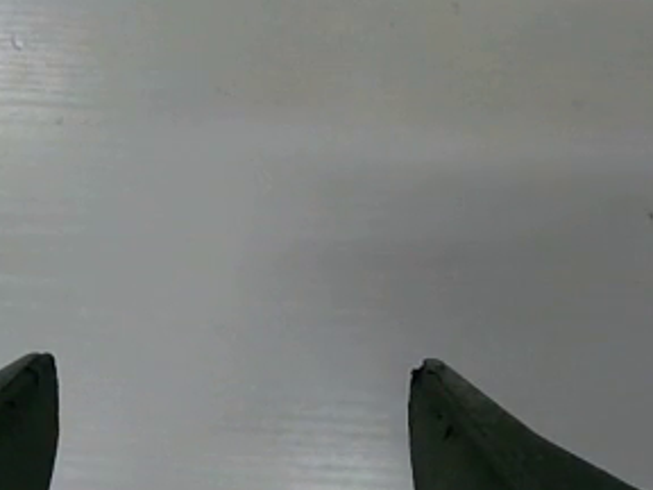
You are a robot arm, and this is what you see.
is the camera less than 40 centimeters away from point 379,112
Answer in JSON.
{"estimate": true}
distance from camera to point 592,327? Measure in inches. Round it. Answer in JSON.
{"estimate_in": 11}
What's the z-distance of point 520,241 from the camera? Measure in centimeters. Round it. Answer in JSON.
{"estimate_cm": 27}
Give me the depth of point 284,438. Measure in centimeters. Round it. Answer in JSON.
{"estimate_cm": 27}
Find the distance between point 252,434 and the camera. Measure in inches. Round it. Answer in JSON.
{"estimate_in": 11}
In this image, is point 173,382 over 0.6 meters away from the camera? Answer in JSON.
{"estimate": false}
